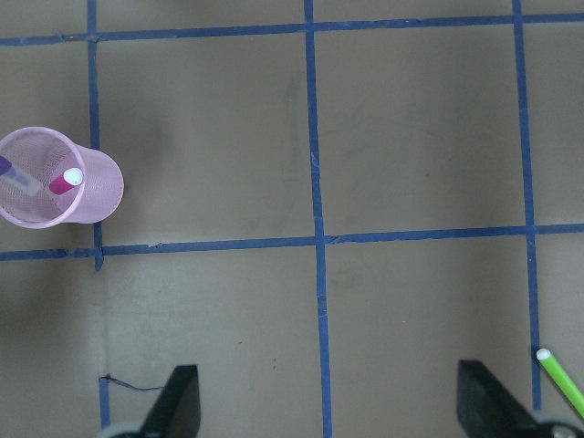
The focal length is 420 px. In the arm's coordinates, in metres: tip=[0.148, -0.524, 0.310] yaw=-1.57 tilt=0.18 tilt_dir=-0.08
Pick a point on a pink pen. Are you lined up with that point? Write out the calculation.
Pink pen: at (71, 177)
Where the gripper would land: (302, 290)
Error right in the picture ≈ -0.196 m
Error up in the picture ≈ 0.110 m
Picture right, in the arm's axes = (cos(yaw), sin(yaw)) = (cos(-1.57), sin(-1.57)) = (0.001, -1.000)
Picture up, in the arm's axes = (-sin(yaw), cos(yaw)) = (1.000, 0.001)
Move = error right × picture right + error up × picture up = -0.196 × (0.001, -1.000) + 0.110 × (1.000, 0.001) = (0.110, 0.196) m
New position = tip + move = (0.148, -0.524) + (0.110, 0.196) = (0.258, -0.328) m
Distance to move = √(0.110² + 0.196²) = 0.225 m
Lined up (within 0.02 m)? 0.225 ≥ 0.02, so no
